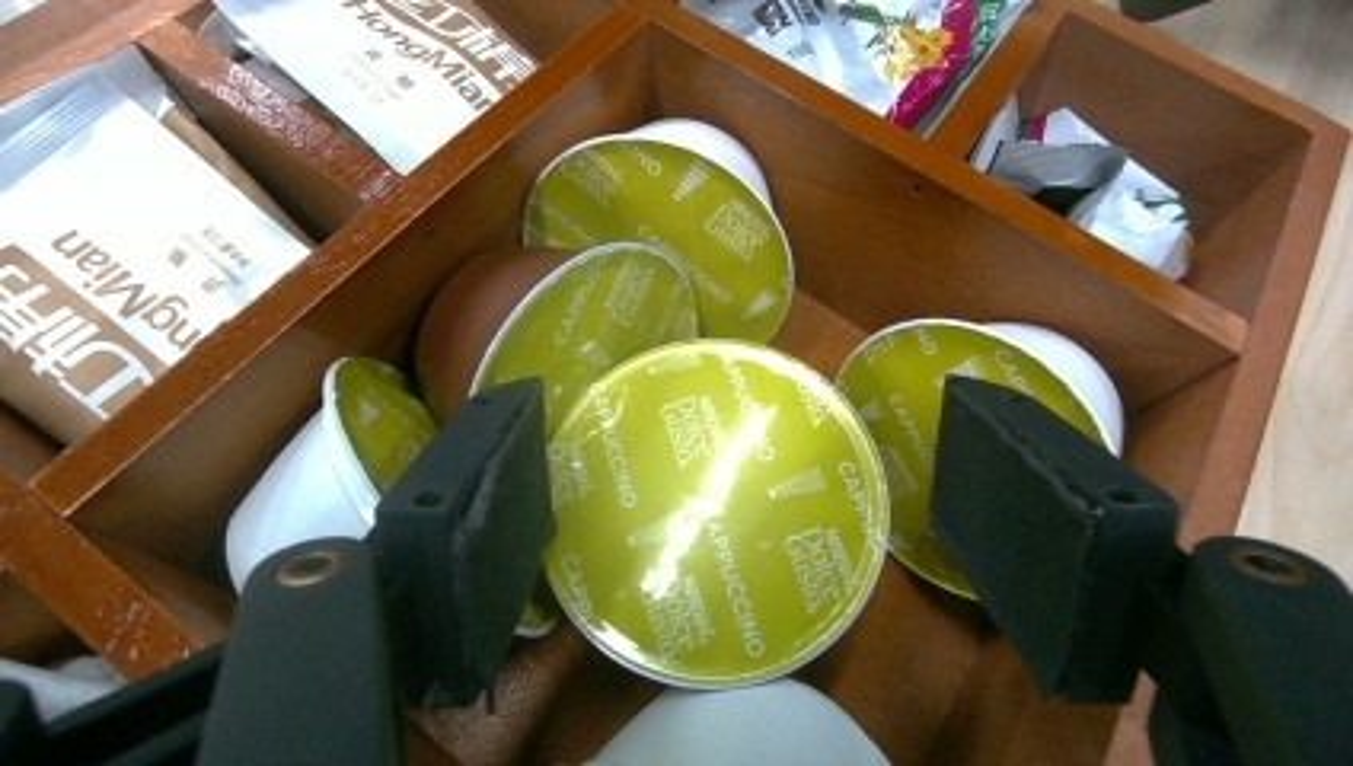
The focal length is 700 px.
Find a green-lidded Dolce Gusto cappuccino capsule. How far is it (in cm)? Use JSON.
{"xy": [716, 553], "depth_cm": 9.9}
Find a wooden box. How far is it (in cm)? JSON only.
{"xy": [923, 244], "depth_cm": 13.3}
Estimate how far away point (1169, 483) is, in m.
0.106
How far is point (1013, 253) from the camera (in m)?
0.123
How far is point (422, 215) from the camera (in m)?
0.108
